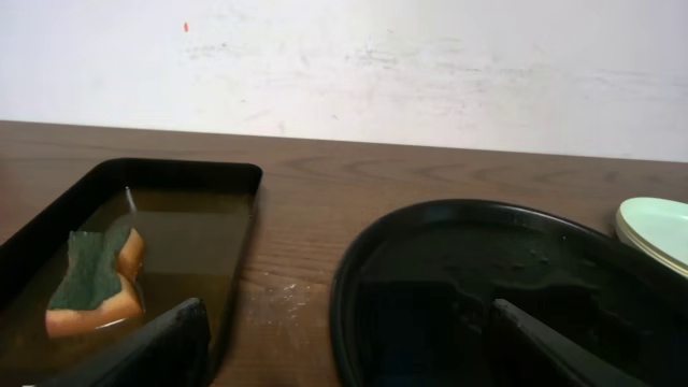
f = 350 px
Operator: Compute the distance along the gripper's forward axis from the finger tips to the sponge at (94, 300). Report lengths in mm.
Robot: 123
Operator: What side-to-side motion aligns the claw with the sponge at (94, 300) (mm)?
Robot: left by 186
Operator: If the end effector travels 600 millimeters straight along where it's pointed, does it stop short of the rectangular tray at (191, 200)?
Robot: No.
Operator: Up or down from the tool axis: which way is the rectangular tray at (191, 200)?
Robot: down
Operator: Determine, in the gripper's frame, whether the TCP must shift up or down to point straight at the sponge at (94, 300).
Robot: down
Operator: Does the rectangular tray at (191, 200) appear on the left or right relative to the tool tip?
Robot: left
